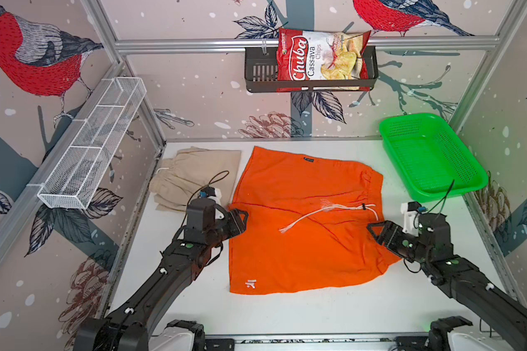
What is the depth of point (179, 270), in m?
0.555
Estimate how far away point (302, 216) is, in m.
0.968
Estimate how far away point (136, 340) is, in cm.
40.7
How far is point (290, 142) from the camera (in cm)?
128.5
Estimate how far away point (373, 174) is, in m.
1.092
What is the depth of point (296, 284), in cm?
84.6
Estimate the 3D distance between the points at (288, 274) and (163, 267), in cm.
41.5
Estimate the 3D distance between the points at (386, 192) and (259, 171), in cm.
46.5
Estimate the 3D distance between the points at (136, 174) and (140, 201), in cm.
10.5
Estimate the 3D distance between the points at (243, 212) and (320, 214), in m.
0.274
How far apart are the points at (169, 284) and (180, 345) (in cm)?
16.9
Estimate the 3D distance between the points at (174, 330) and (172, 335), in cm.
3.2
